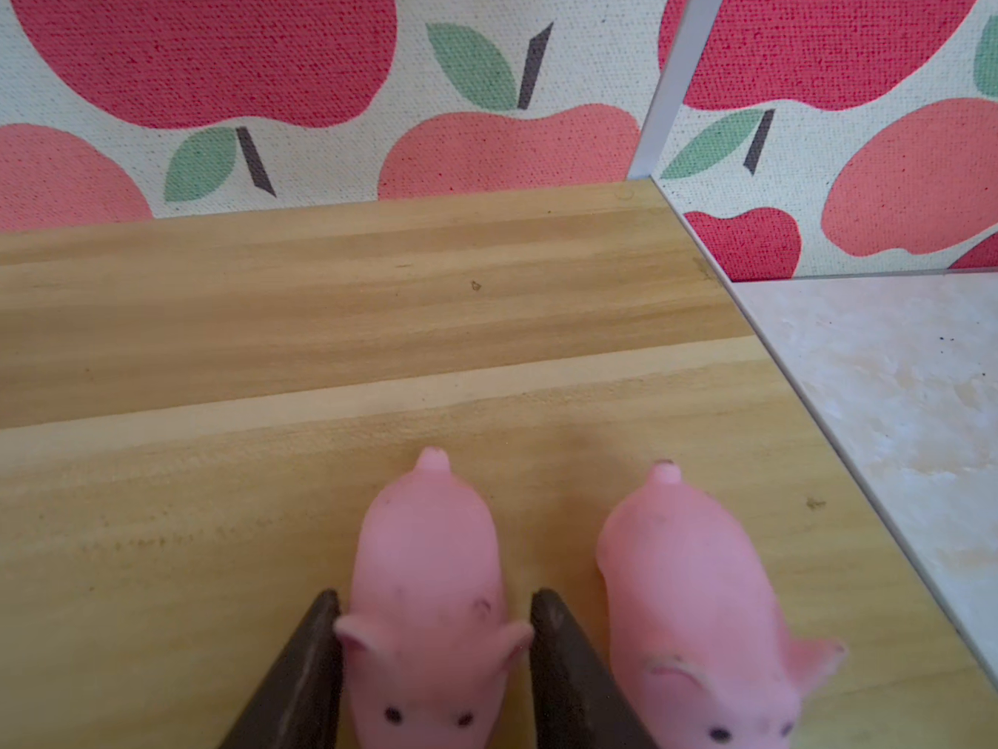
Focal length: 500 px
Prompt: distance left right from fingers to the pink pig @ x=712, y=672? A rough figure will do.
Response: 4 cm to the right

